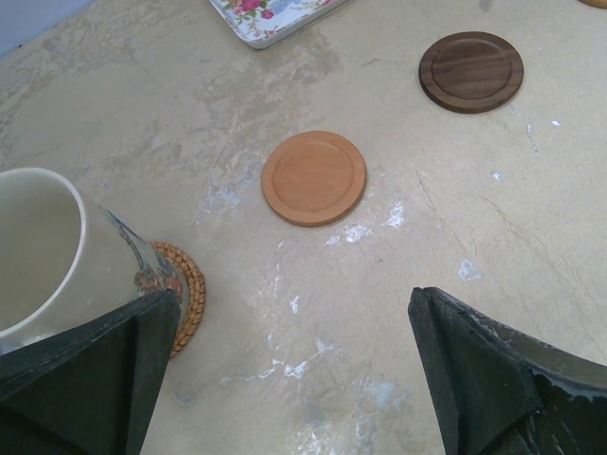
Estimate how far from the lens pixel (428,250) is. 12.3 inches.
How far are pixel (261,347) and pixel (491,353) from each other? 9.5 inches.
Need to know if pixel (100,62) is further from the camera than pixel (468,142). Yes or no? Yes.
